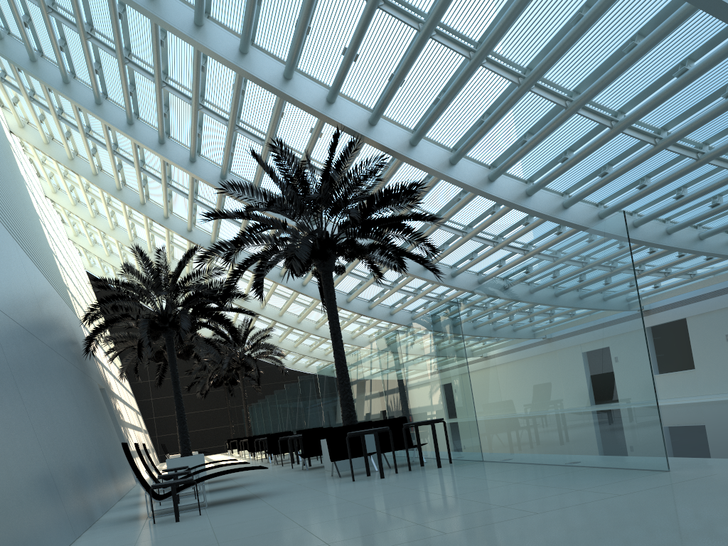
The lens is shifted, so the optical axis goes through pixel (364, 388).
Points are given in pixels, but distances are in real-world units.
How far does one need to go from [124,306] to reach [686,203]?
13679mm

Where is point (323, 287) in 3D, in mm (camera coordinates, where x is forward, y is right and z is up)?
(12944, -839, 2104)

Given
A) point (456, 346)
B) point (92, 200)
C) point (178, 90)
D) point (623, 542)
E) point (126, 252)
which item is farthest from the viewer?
point (126, 252)

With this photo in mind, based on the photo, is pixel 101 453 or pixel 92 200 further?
pixel 92 200

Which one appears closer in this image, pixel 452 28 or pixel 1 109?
pixel 452 28

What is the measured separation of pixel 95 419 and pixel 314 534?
35.6 ft

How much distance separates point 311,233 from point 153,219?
14.1 m

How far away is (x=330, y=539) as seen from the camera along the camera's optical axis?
5.30 m

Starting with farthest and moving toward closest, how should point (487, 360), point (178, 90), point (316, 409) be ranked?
point (316, 409) → point (178, 90) → point (487, 360)

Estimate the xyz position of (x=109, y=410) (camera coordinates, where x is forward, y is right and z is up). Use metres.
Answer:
(20.41, -8.39, -0.73)

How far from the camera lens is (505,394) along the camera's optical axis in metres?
8.94

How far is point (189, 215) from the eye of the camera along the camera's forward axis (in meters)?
22.0

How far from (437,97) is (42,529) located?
9.94 m

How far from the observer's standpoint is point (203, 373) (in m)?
29.9

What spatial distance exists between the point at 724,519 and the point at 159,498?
7.60m

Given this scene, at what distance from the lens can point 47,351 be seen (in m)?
11.3

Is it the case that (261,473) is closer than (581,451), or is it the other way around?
(581,451)

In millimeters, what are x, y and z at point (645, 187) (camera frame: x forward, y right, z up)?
(12891, 5863, 4181)

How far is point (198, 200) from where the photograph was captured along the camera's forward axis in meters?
20.9

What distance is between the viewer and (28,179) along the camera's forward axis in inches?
880

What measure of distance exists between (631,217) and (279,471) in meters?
10.3

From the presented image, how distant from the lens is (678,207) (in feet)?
43.9

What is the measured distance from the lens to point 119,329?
4040 centimetres
